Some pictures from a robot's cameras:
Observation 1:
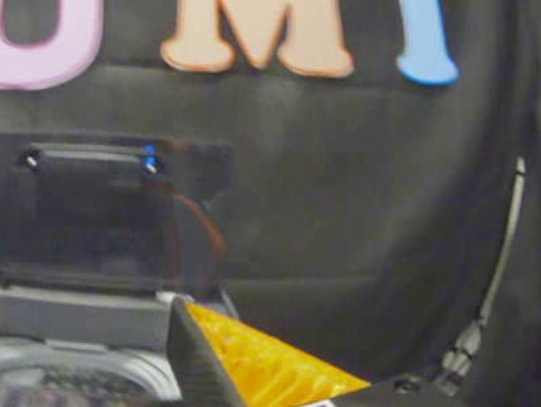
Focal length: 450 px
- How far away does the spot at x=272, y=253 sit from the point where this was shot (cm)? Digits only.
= 74.3
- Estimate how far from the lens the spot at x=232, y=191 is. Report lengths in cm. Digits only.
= 70.3
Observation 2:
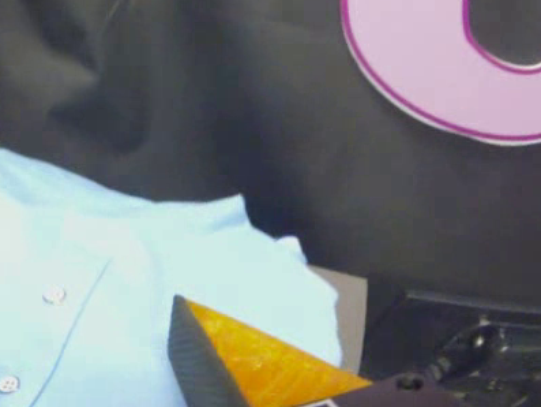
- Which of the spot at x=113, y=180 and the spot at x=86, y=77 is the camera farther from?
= spot at x=113, y=180
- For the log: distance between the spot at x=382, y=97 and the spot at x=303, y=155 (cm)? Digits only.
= 8.8
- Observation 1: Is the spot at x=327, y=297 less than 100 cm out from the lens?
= yes
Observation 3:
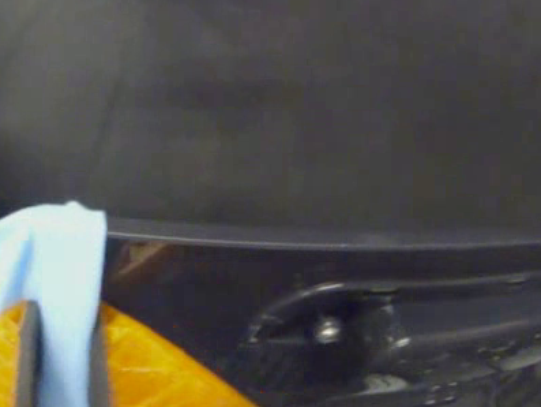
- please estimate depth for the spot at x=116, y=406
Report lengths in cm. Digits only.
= 8.5
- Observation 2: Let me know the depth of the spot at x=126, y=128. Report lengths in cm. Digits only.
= 38.1
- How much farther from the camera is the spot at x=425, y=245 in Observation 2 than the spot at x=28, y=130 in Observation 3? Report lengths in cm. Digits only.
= 19.3
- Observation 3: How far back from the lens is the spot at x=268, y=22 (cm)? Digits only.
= 22.1
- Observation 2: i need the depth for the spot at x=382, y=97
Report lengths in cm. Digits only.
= 35.2
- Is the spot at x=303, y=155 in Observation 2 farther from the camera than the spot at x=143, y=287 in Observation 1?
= no
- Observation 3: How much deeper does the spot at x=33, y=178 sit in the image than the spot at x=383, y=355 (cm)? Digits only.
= 10.8
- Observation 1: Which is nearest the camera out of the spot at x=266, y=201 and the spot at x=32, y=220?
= spot at x=32, y=220
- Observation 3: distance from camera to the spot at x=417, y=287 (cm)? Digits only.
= 14.9
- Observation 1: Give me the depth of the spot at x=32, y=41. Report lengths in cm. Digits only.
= 56.2
